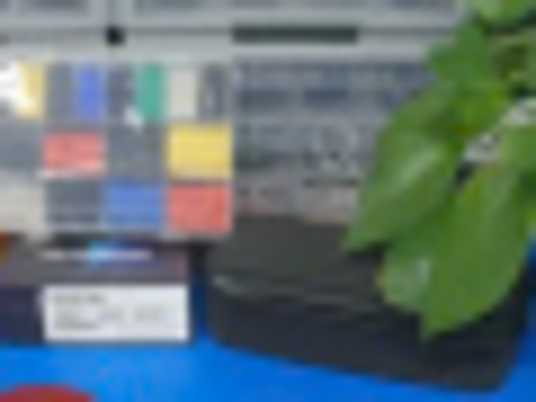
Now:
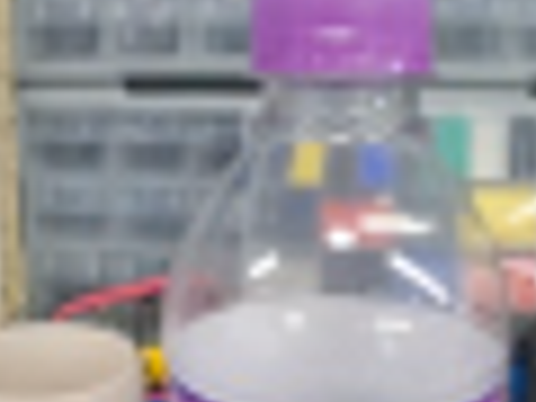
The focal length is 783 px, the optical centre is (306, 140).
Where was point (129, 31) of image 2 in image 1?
out of view
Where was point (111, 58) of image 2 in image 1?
out of view
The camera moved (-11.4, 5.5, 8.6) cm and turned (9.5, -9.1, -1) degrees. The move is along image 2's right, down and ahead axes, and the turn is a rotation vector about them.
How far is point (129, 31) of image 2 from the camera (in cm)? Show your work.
In image 1: out of view, so can't triangulate
Estimated depth ~ 53.8 cm
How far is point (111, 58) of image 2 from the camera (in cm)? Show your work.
In image 1: out of view, so can't triangulate
Estimated depth ~ 54.1 cm
